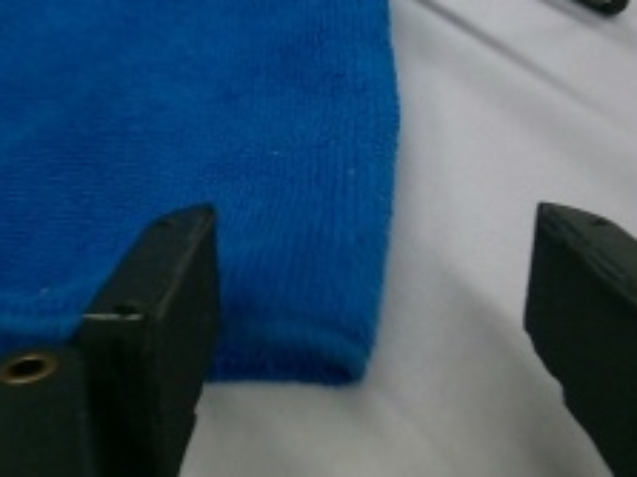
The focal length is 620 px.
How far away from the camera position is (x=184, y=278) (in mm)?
80

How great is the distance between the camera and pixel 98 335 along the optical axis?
0.226 ft

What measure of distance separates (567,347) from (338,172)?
6.5cm

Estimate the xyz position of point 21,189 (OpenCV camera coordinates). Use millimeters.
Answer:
(-76, -12, 158)

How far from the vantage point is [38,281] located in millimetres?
139

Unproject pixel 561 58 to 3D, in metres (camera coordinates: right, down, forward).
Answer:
(0.063, -0.047, 0.159)

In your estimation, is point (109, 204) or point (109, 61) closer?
point (109, 204)

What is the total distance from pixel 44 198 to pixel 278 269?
0.229 feet

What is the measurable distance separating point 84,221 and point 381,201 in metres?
0.069

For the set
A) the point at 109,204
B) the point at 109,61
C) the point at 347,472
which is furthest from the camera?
the point at 109,61

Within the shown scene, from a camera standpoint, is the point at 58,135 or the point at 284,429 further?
the point at 58,135

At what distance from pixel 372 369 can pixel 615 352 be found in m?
0.062

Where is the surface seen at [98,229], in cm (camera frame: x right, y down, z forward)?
(-5.0, -0.2, 14.2)

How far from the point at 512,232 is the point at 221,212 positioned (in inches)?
2.58

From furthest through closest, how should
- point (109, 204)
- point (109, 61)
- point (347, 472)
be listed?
point (109, 61) → point (109, 204) → point (347, 472)

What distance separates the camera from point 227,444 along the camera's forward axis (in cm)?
12.9

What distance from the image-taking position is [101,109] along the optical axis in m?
0.165

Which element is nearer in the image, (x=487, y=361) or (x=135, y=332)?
(x=135, y=332)

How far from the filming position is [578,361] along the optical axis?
0.278ft

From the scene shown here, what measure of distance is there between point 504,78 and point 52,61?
0.416 ft

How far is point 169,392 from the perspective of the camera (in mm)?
75

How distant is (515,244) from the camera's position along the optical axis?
5.44 inches

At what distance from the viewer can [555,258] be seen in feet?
0.294
